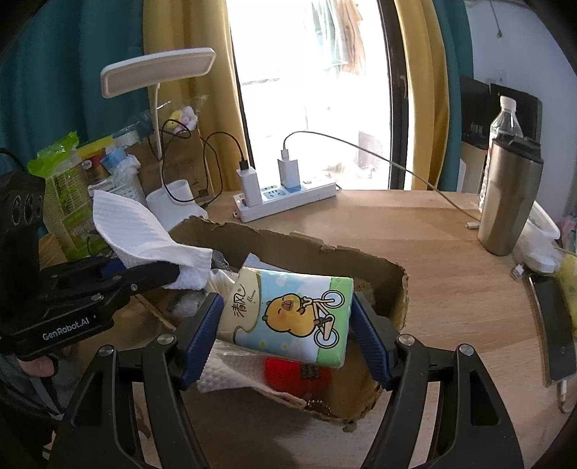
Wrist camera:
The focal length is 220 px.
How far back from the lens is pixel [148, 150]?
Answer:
37.0cm
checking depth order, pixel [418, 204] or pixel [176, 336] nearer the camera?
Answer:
pixel [176, 336]
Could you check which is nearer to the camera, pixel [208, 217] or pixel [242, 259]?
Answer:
pixel [242, 259]
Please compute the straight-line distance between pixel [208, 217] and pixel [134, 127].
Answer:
36.9cm
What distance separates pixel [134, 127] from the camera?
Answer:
45.0cm
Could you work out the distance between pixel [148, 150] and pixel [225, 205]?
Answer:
20.7cm
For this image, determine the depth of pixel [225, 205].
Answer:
44.6cm
